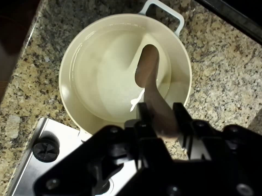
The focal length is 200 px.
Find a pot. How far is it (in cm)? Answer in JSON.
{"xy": [181, 71], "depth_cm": 40.8}
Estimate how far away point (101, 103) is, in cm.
47.5
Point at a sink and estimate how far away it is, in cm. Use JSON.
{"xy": [65, 136], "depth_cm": 66.7}
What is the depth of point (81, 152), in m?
0.099
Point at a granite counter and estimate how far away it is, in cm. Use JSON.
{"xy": [39, 90], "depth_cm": 46.1}
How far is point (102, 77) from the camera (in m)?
0.458
